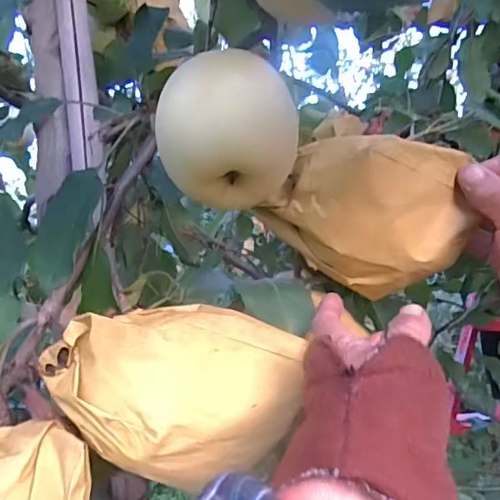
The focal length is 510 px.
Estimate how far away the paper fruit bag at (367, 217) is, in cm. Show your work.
Endpoints: (257, 216), (480, 217)
True size ≈ 13.8 cm
Size in pixels = √((480 − 257)² + (217 − 216)²) = 223 px
Distance from the camera = focal length × true size / size in pixels = 510 × 13.8 / 223 = 31.6 cm
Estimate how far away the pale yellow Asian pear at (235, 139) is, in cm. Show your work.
Endpoints: (229, 48), (228, 209)
True size ≈ 9.1 cm
Size in pixels = √((229 − 228)² + (209 − 48)²) = 161 px
Distance from the camera = focal length × true size / size in pixels = 510 × 9.1 / 161 = 28.8 cm
